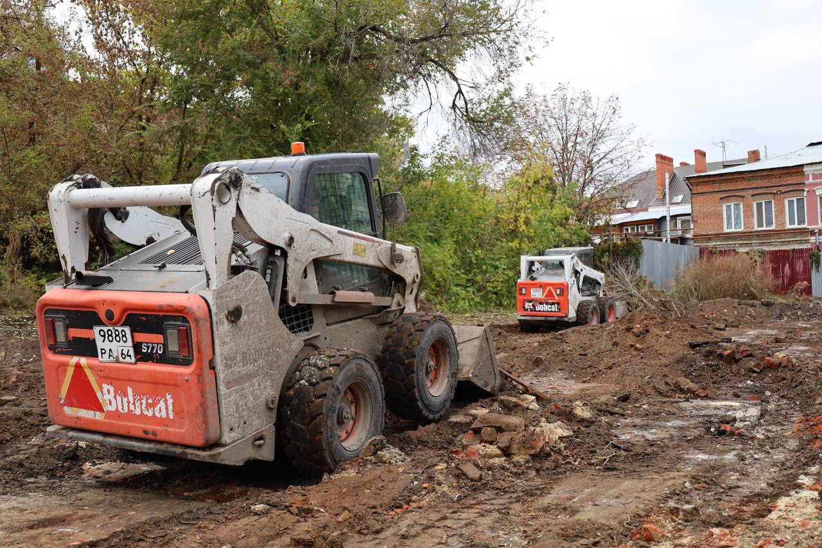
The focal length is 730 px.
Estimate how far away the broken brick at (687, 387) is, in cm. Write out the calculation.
Edge pixels: (674, 379), (695, 393)
Physical size ≈ 32.7 cm
Size in pixels = √((695 - 674)² + (393 - 379)²) = 25 px
Distance from the camera = focal length × physical size / size in pixels = 730 × 32.7 / 25 = 954.8 cm
